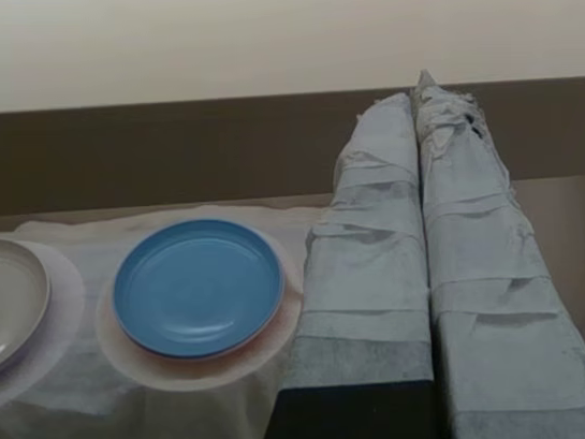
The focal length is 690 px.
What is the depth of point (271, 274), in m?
0.80
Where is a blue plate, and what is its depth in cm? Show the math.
Location: (200, 276)
Edge pixels: (117, 315), (278, 262)
Apparent span = √((278 − 117)² + (315 − 262)²) = 169 px
Real span ≈ 18.6 cm
Depth = focal length × real span / apparent span = 690 × 18.6 / 169 = 75.9 cm
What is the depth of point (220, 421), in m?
0.72
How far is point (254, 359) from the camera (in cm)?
73.1
